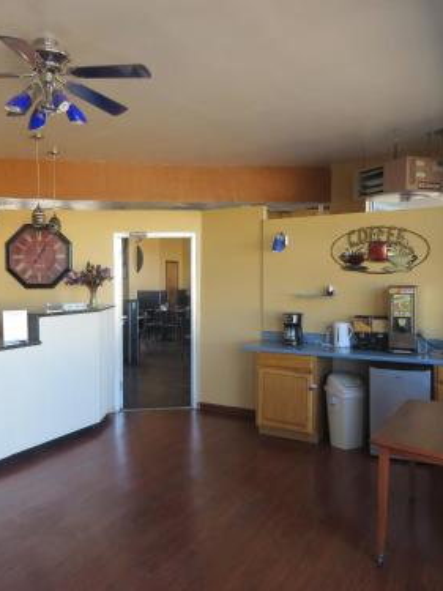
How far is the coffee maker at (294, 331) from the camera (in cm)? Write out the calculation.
Endpoints: (292, 312), (293, 346)
Physical size ≈ 35.1 cm
Size in pixels = √((293 - 292)² + (346 - 312)²) = 34 px
Focal length ≈ 490 px
Distance from the camera = focal length · physical size / size in pixels = 490 · 35.1 / 34 = 505.9 cm
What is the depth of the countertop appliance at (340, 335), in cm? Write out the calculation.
Endpoints: (342, 320), (342, 349)
Physical size ≈ 27.9 cm
Size in pixels = 349 - 320 = 29 px
Distance from the camera = focal length · physical size / size in pixels = 490 · 27.9 / 29 = 471.4 cm
